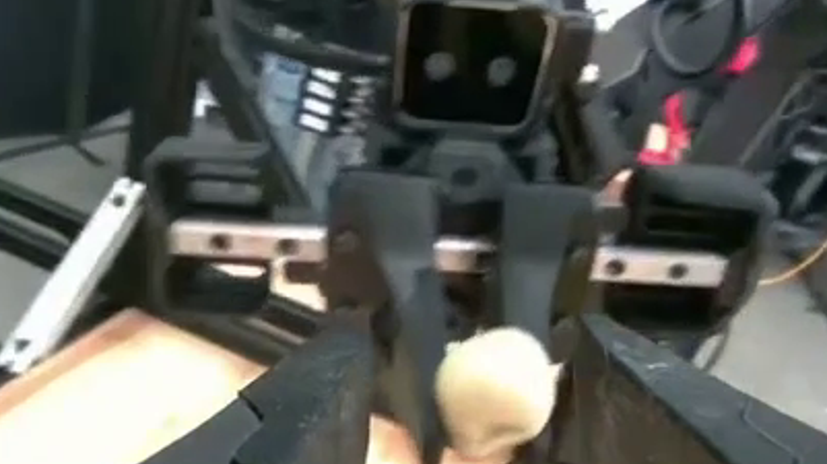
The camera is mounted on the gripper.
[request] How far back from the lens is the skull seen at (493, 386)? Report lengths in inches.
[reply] Roughly 5.0 inches
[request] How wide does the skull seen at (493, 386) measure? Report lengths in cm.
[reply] Roughly 2.6 centimeters
